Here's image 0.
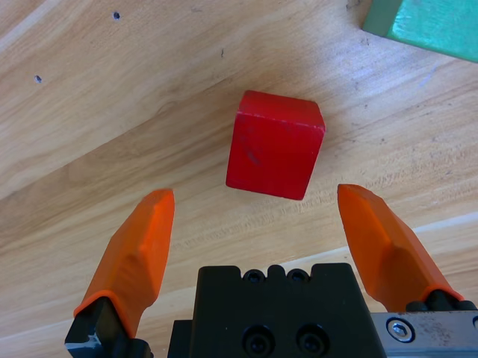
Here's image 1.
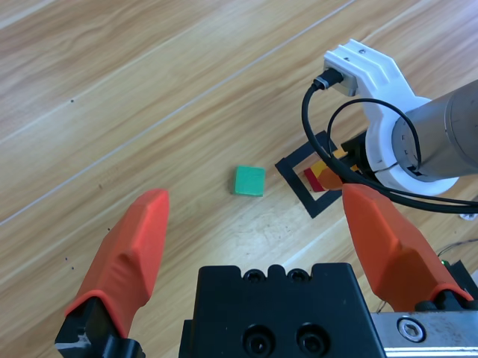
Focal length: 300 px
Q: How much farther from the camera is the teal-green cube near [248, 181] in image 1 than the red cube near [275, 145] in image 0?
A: 0.276 metres
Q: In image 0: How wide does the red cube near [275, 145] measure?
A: about 0.039 metres
